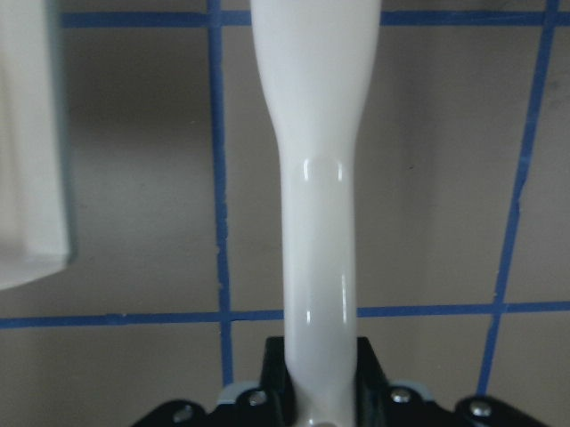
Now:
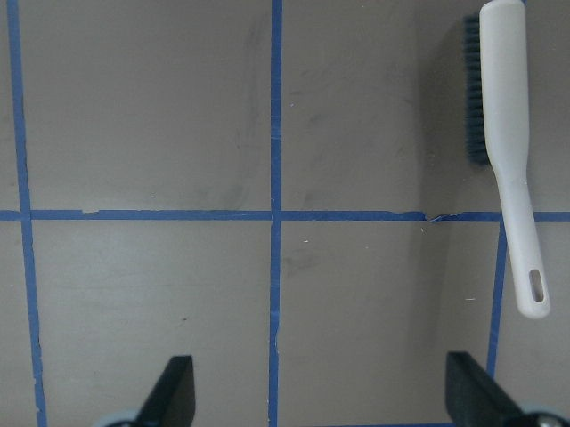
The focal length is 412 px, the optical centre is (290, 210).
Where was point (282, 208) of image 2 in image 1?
[556, 10]
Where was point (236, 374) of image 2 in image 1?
[464, 238]
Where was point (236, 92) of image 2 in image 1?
out of view
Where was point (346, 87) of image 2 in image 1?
out of view
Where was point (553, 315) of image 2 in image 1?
out of view
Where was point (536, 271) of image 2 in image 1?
out of view
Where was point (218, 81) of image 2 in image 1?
out of view
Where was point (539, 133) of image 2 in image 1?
out of view
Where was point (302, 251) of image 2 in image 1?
out of view
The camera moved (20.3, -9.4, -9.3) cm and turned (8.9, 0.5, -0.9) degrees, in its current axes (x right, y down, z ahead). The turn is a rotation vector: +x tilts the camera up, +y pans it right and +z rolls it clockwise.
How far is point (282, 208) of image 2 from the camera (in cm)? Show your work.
In image 1: (556, 10)
Lens distortion: small
Corrected for the turn = (556, 10) rotated by (-8.9, -0.5, 0.9) degrees = (538, 89)
Shift in x = 538 - 282 = 256 px
Pixels from centre = 538 - 290 = 248 px
Depth = (focal length * move right - pixels from centre * move ahead) / shift = (412 * 20.3 - 248 * (-9.3)) / 256 = (8363.6 - (-2306.4)) / 256 = 10670 / 256 = 41.7 cm
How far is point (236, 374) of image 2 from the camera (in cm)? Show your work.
In image 1: (464, 238)
Lens distortion: small
Corrected for the turn = (464, 238) rotated by (-8.9, -0.5, 0.9) degrees = (463, 306)
Shift in x = 463 - 236 = 227 px
Pixels from centre = 463 - 290 = 173 px
Depth = (focal length * move right - pixels from centre * move ahead) / shift = (412 * 20.3 - 173 * (-9.3)) / 227 = (8363.6 - (-1608.9)) / 227 = 9972.5 / 227 = 43.9 cm
